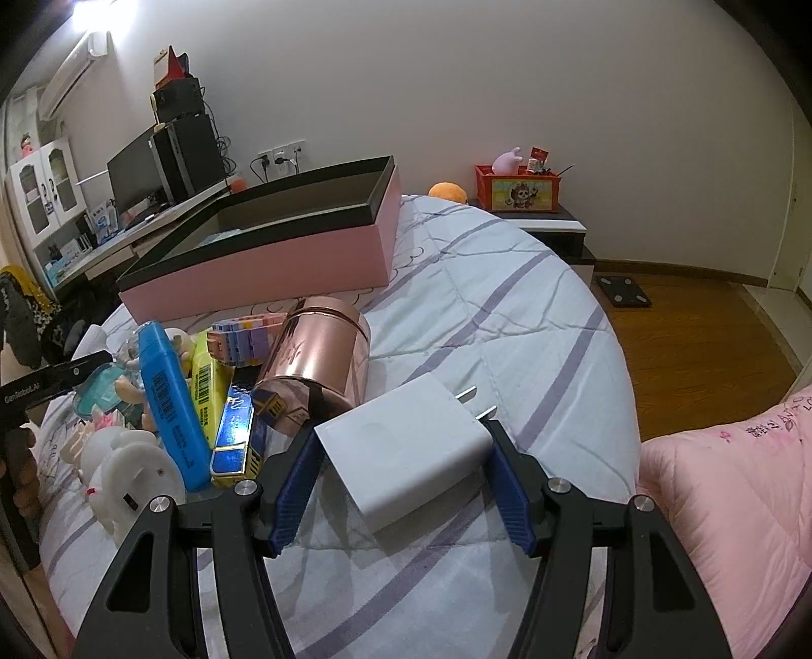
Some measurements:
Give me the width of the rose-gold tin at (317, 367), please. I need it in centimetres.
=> 4 centimetres or so.
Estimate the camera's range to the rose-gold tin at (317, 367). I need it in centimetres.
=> 11 centimetres from the camera.
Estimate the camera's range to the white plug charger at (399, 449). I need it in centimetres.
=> Roughly 9 centimetres from the viewpoint.
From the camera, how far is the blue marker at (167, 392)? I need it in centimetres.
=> It's roughly 12 centimetres from the lens.
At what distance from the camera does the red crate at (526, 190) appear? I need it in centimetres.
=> 103 centimetres or so.
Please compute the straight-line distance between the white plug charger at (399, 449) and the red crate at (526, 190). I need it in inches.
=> I get 48 inches.
